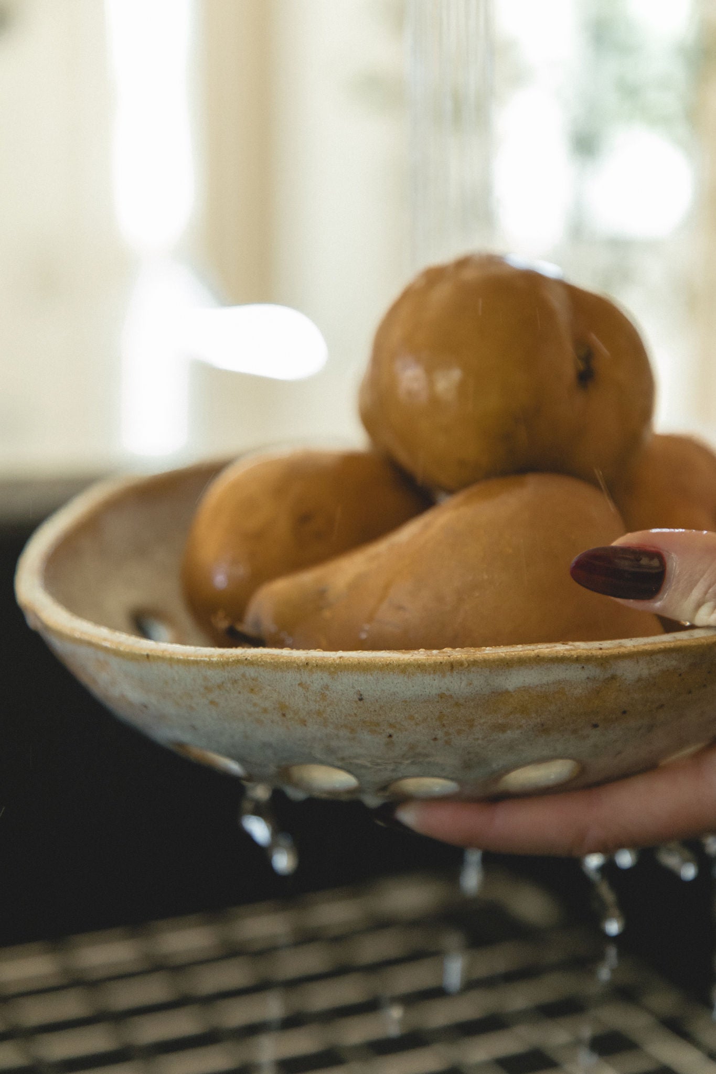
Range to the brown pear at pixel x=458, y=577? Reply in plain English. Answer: The estimated depth of the brown pear at pixel x=458, y=577 from the camera is 16.4 inches.
